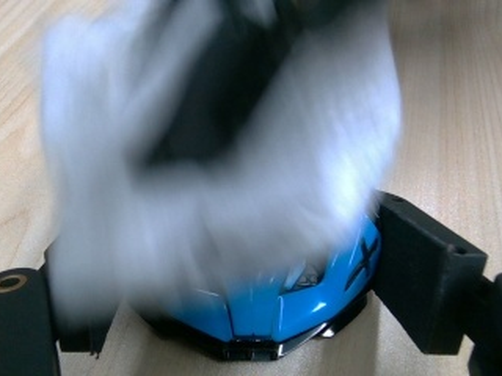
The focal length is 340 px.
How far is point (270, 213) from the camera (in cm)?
6.5
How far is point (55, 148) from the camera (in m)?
0.126
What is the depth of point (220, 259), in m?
0.066
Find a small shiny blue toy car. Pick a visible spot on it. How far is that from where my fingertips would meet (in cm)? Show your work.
Where the fingertips would meet: at (243, 210), depth ≈ 11.4 cm
Small shiny blue toy car: at (250, 320), depth ≈ 7.2 cm
Ahead = object depth - fingertip depth = 7.2 - 11.4 = -4.2 cm
Right of the fingertips ≈ -0.2 cm
Down from the fingertips ≈ 2.0 cm
Total distance = √(ahead² + right² + down²) = √((-4.2)² + (-0.2)² + 2.0²) = 4.7 cm
